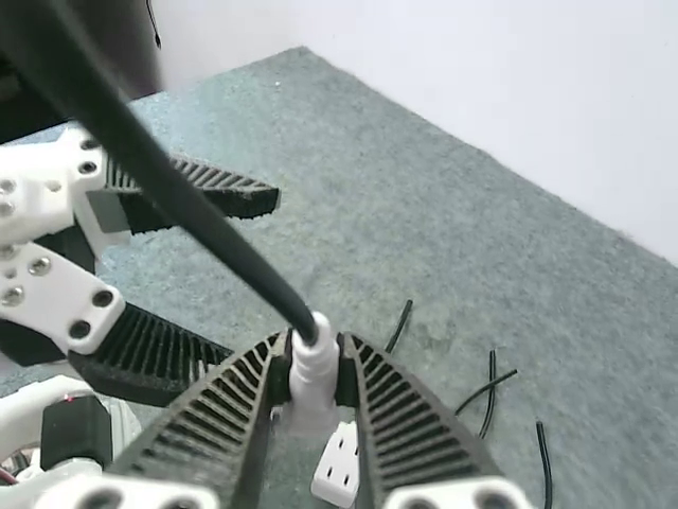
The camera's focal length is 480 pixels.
How far apart are the white plug at pixel (309, 380) and the socket at pixel (341, 467) in real space, point to point?
A. 38.5 cm
B. 23.9 cm
C. 61.9 cm
D. 99.6 cm
=> B
I'm wondering how far the point at (155, 332) is from the point at (297, 162).
A. 30.5 cm
B. 46.1 cm
C. 20.1 cm
=> B
Could you figure out which of the white plug at pixel (309, 380) and the socket at pixel (341, 467) is farther away?
A. the white plug
B. the socket
=> B
